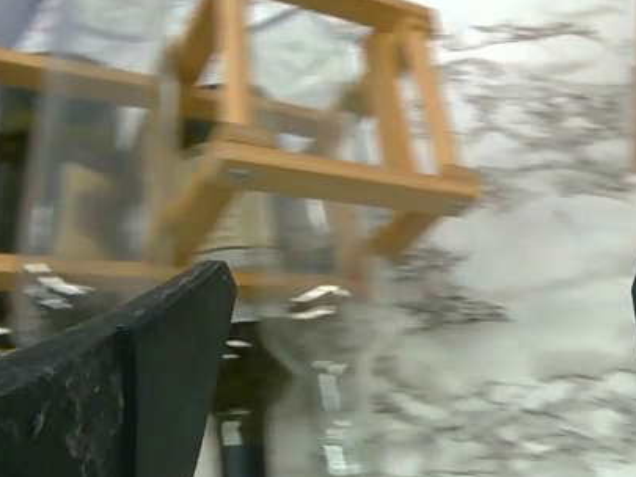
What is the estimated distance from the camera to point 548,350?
0.428 meters

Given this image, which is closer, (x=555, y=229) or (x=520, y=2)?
(x=555, y=229)

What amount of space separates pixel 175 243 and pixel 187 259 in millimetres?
18

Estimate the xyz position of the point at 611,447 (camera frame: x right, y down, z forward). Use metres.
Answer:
(0.175, 0.126, 0.390)

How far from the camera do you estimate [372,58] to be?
1.262ft

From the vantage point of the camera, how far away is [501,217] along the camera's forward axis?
480 millimetres

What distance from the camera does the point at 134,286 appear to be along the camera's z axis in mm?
313

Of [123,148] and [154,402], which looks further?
[123,148]

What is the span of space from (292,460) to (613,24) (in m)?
0.411

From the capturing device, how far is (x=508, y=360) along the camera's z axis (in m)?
0.436

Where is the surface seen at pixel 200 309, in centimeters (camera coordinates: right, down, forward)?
(-2.1, 1.3, 13.8)

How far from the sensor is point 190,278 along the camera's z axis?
13.9 centimetres

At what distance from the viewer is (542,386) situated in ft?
1.379

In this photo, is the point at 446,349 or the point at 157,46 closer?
the point at 157,46

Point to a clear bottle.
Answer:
(324, 350)

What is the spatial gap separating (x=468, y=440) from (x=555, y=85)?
10.90 inches

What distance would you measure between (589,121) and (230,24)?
29.8cm

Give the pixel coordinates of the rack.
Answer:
(308,171)

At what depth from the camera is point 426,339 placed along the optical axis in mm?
463
